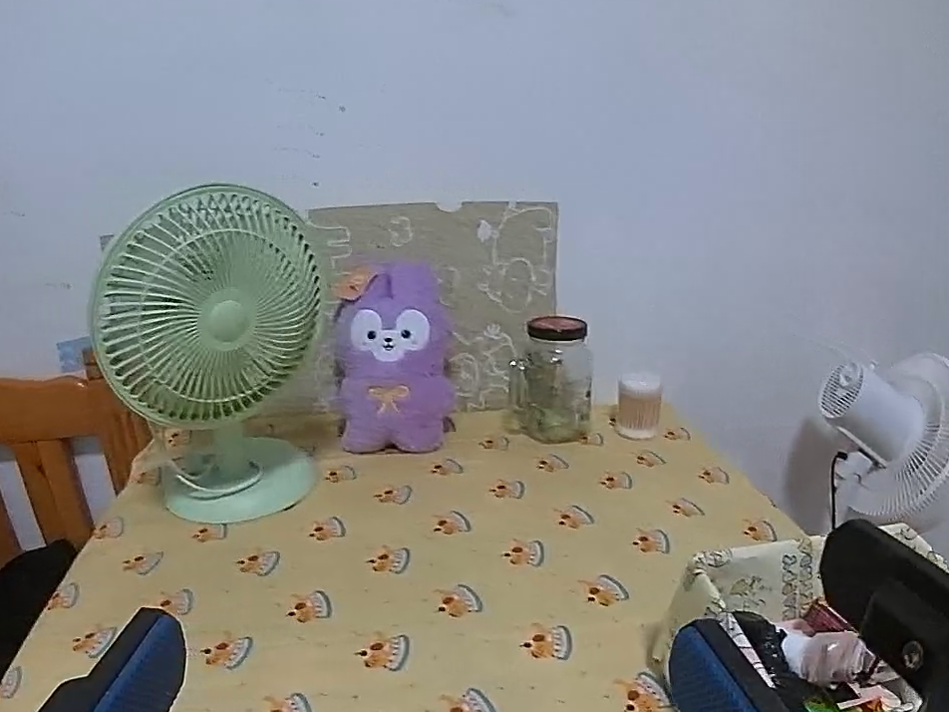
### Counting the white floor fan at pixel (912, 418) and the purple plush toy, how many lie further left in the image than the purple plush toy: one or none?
none

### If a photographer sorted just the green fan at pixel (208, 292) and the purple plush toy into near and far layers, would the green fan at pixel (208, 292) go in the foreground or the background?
the foreground

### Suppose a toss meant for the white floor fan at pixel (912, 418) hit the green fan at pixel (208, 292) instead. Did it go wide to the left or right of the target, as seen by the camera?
left

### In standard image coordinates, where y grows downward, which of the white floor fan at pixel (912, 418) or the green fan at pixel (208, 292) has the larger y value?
the white floor fan

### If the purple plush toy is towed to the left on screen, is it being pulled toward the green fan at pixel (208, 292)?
yes

